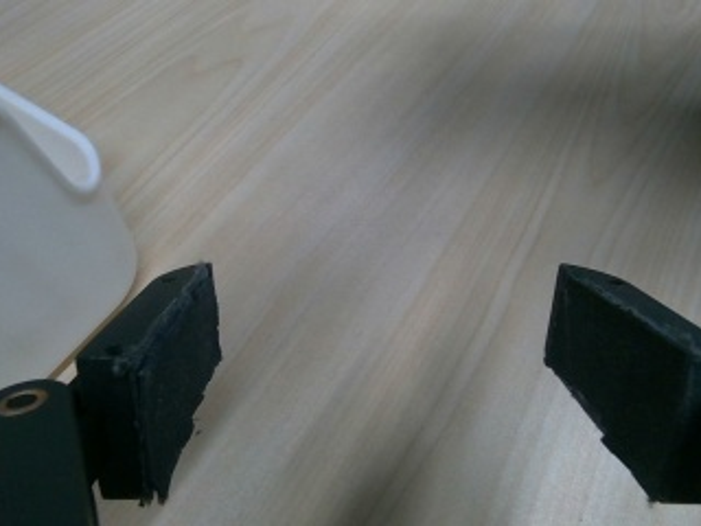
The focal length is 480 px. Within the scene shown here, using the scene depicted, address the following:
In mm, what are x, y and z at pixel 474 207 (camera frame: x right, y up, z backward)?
(47, 21, -184)

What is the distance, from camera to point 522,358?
0.154 m

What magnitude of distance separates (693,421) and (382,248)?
11.6 cm

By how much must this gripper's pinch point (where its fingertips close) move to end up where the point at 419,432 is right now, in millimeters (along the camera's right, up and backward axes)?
(13, -43, -29)

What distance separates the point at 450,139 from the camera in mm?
202

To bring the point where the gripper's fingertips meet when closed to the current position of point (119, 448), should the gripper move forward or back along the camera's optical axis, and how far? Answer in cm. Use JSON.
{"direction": "back", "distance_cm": 5.0}

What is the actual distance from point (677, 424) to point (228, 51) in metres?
0.231

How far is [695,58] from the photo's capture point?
229 millimetres

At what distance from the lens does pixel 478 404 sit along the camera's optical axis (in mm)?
147

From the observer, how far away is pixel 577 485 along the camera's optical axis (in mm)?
135

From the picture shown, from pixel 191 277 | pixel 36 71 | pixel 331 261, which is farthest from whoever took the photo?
pixel 36 71

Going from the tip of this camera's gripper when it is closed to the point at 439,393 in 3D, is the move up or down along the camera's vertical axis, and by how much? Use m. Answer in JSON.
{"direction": "down", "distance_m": 0.033}

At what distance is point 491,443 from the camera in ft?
0.462

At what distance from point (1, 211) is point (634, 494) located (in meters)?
0.175

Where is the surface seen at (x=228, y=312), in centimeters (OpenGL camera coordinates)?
(-4.1, -1.7, -16.1)

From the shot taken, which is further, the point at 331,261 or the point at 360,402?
the point at 331,261

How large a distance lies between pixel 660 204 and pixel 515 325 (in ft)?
0.269

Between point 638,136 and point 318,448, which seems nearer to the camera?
point 318,448

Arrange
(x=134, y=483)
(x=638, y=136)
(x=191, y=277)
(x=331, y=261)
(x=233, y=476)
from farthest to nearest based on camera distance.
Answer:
(x=638, y=136) → (x=331, y=261) → (x=233, y=476) → (x=191, y=277) → (x=134, y=483)

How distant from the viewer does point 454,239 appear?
17.7 cm

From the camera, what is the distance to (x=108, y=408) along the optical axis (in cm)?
6.3

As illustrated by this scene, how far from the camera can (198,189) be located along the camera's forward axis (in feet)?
0.615

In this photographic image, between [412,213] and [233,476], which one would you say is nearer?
[233,476]

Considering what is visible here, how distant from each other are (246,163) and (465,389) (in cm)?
12.1

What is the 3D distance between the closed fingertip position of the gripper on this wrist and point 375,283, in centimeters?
5.3

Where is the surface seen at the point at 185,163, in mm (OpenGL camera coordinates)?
(-68, 41, -194)
